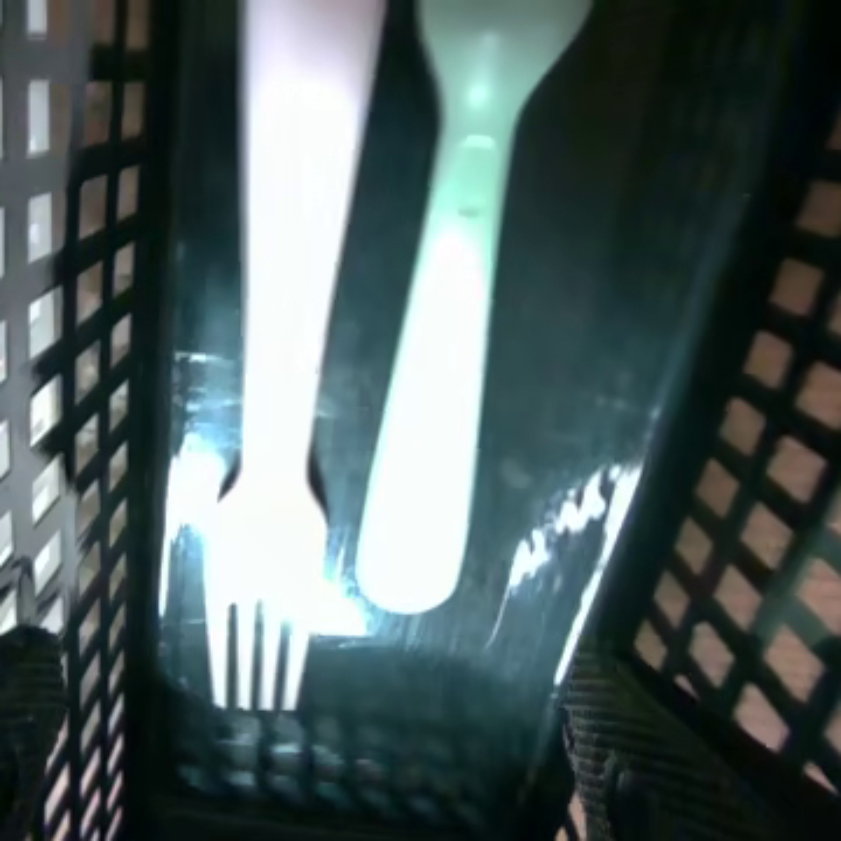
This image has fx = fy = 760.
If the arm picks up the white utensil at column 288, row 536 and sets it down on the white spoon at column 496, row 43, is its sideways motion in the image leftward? no
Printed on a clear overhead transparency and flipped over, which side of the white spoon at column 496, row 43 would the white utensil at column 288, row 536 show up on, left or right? right
